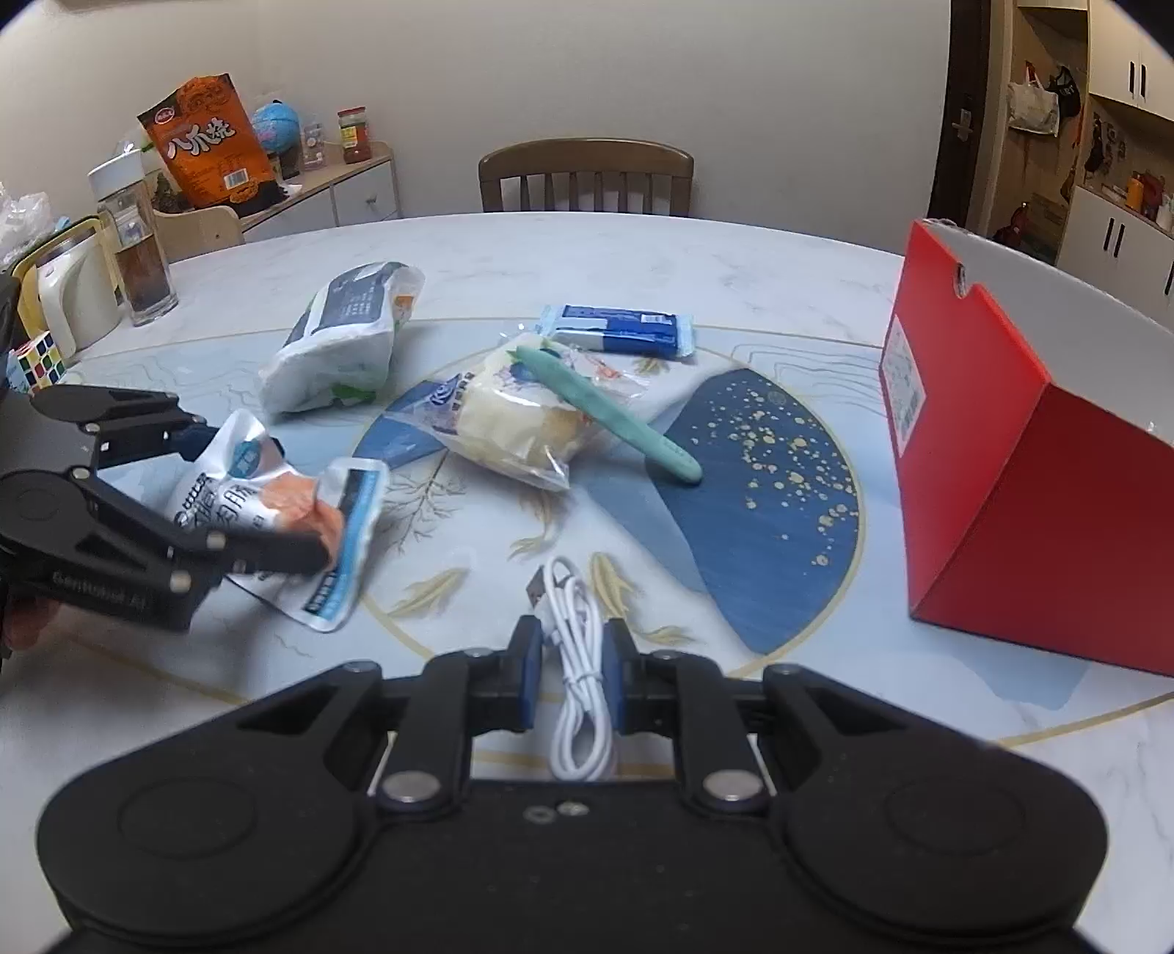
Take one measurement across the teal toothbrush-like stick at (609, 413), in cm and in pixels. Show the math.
Real size ≈ 9.7 cm
Endpoints: (516, 348), (701, 478)
Size in the image = √((701 - 516)² + (478 - 348)²) = 226 px
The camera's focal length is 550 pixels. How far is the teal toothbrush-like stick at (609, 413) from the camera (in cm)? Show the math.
Depth = focal length · real size / size in the image = 550 · 9.7 / 226 = 23.6 cm
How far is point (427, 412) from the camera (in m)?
0.229
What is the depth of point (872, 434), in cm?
26.6
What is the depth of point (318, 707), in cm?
8.0
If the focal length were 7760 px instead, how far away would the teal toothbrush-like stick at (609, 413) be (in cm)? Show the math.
Depth = focal length · real size / size in the image = 7760 · 9.7 / 226 = 333.1 cm
